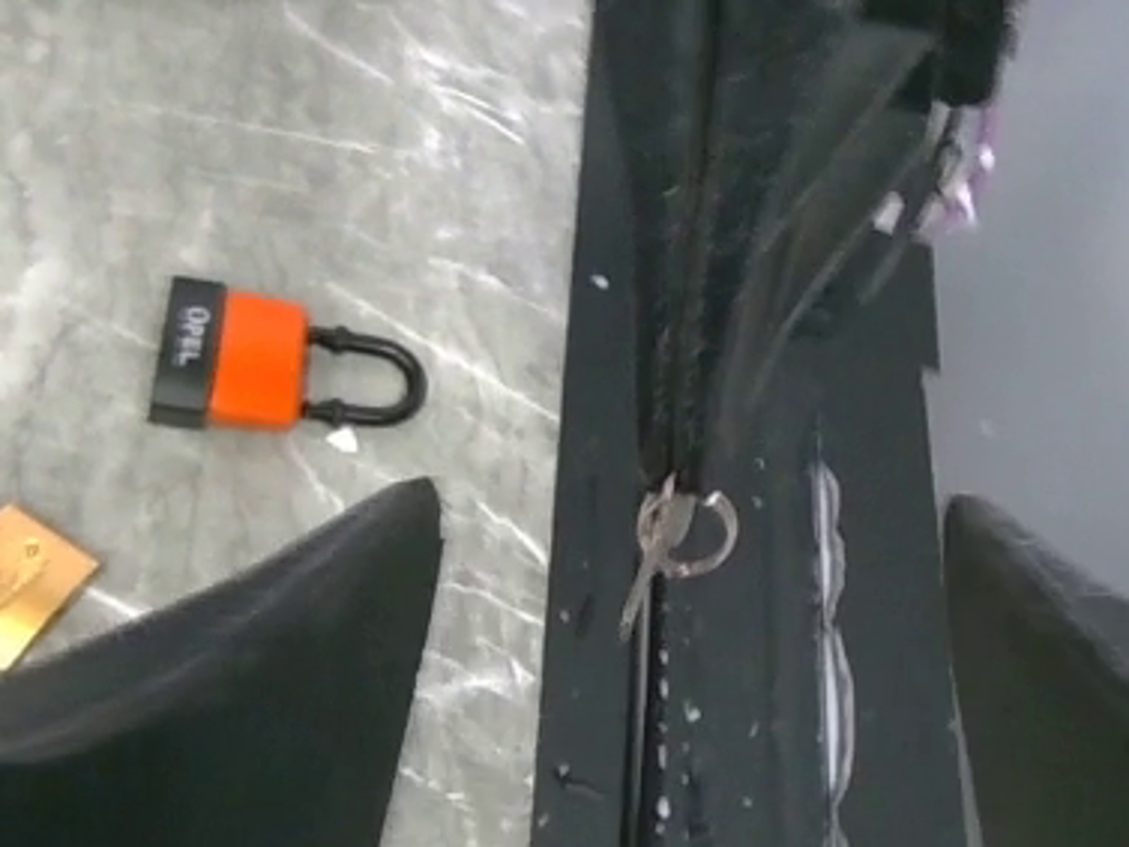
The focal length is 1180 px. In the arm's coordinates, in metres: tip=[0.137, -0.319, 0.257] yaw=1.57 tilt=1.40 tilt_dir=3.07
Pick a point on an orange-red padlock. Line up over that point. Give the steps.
Orange-red padlock: at (232, 369)
Going straight down, the gripper lands at: (395, 799)
Gap right in the picture ≈ -0.070 m
Gap up in the picture ≈ 0.116 m
Picture right, in the arm's axes = (cos(yaw), sin(yaw)) = (cos(1.57), sin(1.57)) = (0.001, 1.000)
Picture up, in the arm's axes = (-sin(yaw), cos(yaw)) = (-1.000, 0.001)
Move = gap right · picture right + gap up · picture up = -0.070 · (0.001, 1.000) + 0.116 · (-1.000, 0.001) = (-0.116, -0.070) m
Target = tip + move = (0.137, -0.319) + (-0.116, -0.070) = (0.021, -0.389) m
Distance to move = √((-0.116)² + (-0.070)²) = 0.135 m
Already lined up (within 0.02 m)? 0.135 ≥ 0.02, so no
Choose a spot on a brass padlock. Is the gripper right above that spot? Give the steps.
Brass padlock: at (10, 579)
Going straight down, the gripper lands at: (395, 799)
Gap right in the picture ≈ -0.113 m
Gap up in the picture ≈ 0.046 m
Picture right, in the arm's axes = (cos(yaw), sin(yaw)) = (cos(1.57), sin(1.57)) = (0.001, 1.000)
Picture up, in the arm's axes = (-sin(yaw), cos(yaw)) = (-1.000, 0.001)
Move = gap right · picture right + gap up · picture up = -0.113 · (0.001, 1.000) + 0.046 · (-1.000, 0.001) = (-0.046, -0.113) m
Target = tip + move = (0.137, -0.319) + (-0.046, -0.113) = (0.091, -0.432) m
Distance to move = √((-0.046)² + (-0.113)²) = 0.122 m
Lined up (within 0.02 m)? 0.122 ≥ 0.02, so no
